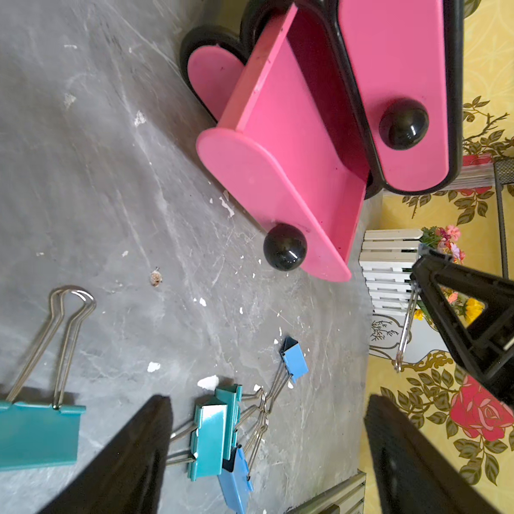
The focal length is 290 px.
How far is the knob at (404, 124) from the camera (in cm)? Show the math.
Physical size ≈ 2.9 cm
Edge pixels: (388, 108), (420, 140)
Apparent size = √((420 - 388)² + (140 - 108)²) = 45 px
Distance from the camera = focal length × physical size / apparent size = 290 × 2.9 / 45 = 18.7 cm
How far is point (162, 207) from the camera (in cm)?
21.3
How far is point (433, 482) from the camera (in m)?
0.061
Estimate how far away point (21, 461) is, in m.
0.128
